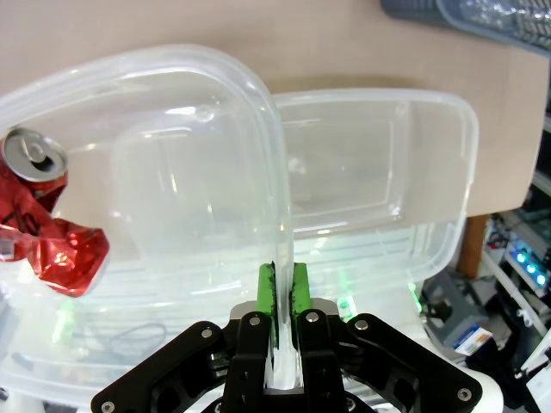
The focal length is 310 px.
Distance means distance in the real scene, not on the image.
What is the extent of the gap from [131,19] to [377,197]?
0.348 m

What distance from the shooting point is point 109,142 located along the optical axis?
28.0 cm

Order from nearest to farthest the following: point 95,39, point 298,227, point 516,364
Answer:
point 95,39 → point 298,227 → point 516,364

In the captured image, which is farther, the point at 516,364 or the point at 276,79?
the point at 516,364

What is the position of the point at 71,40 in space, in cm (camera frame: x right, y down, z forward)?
(-21.6, -18.1, 24.2)

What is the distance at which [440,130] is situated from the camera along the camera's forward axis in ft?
1.069

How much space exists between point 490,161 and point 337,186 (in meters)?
0.236

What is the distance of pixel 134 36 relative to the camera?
254mm

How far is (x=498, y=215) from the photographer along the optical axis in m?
1.431

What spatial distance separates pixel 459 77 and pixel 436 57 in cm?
4.3

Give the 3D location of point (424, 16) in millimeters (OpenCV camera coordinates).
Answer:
(127, -168, 209)

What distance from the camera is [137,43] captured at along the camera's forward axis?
0.845 ft

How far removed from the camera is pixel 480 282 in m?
1.713

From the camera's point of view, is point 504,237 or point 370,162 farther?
point 504,237

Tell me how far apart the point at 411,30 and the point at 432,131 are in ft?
0.401

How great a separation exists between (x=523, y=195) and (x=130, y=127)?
1.872 ft

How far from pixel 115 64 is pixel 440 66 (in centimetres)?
35.1

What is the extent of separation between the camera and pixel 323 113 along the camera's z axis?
1.040ft

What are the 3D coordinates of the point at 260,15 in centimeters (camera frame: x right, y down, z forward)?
(-1.5, -19.1, 26.0)

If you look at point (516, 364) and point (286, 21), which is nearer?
point (286, 21)

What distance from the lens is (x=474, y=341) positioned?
1.374 m

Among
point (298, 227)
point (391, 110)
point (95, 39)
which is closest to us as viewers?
point (95, 39)

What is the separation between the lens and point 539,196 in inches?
46.49
